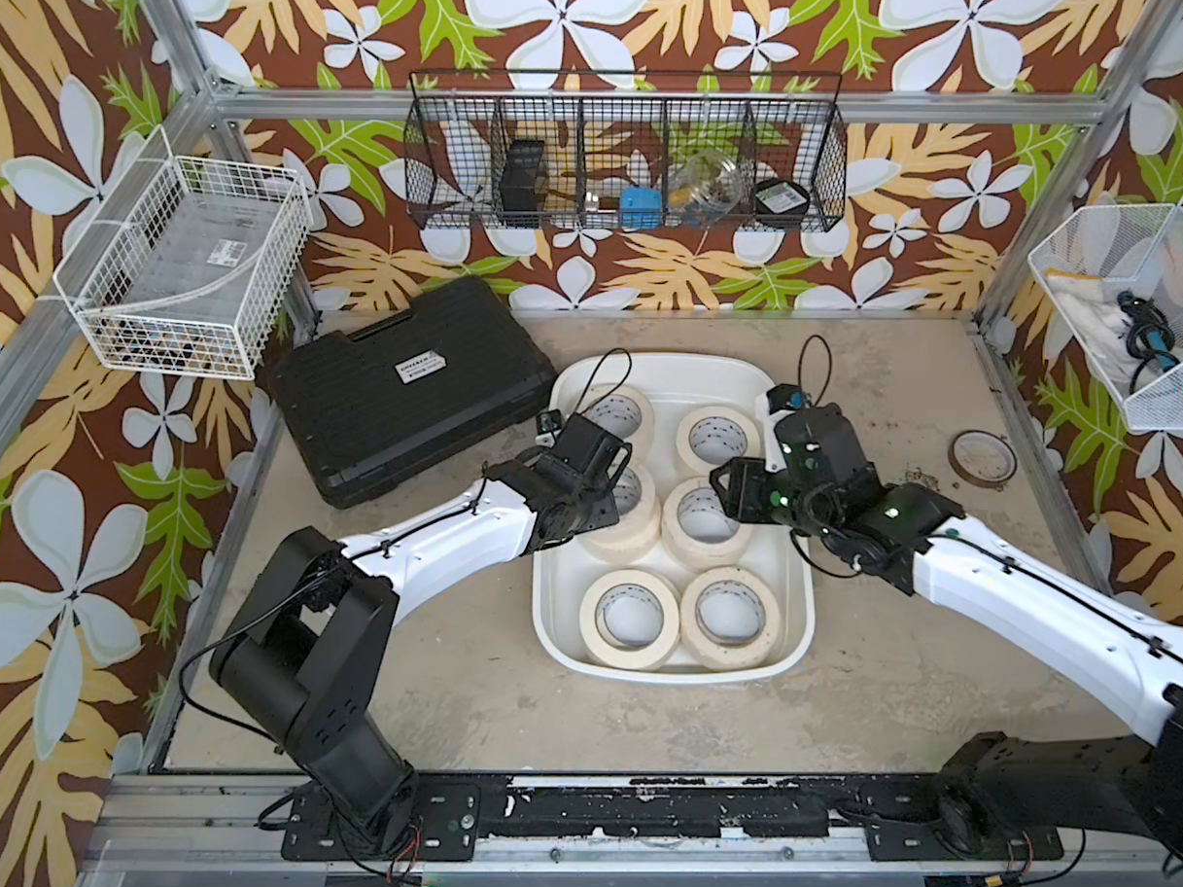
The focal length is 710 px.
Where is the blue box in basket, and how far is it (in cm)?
(642, 206), 96.9 cm
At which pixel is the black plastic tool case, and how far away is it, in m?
(384, 399), 1.041 m
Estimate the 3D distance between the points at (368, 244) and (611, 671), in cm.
78.0
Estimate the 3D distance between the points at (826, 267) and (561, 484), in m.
0.716
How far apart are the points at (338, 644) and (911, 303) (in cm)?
113.1
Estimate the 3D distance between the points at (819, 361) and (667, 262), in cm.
30.4
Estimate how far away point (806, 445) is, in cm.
62.5
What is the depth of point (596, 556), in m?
0.944
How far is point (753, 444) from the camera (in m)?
0.981
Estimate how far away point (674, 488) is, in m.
0.929
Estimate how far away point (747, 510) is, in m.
0.728
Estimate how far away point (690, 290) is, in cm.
124.4
